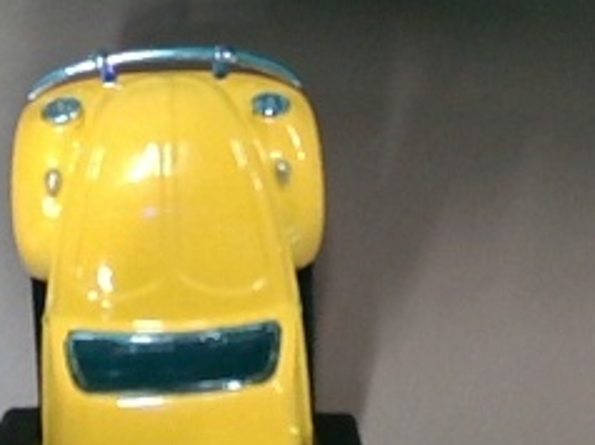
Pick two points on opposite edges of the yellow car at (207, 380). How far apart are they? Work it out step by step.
True size ~ 3.9 cm
Opposite edges: (41, 380), (308, 380)
Size in pixels = 308 - 41 = 267 px
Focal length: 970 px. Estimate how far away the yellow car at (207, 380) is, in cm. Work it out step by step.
Distance = focal length * true size / size in pixels = 970 * 3.9 / 267 = 14.2 cm
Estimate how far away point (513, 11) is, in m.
0.195
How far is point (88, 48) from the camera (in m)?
0.192
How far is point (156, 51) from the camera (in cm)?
17.6
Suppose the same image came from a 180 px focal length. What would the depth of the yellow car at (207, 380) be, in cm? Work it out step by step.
Distance = focal length * true size / size in pixels = 180 * 3.9 / 267 = 2.6 cm
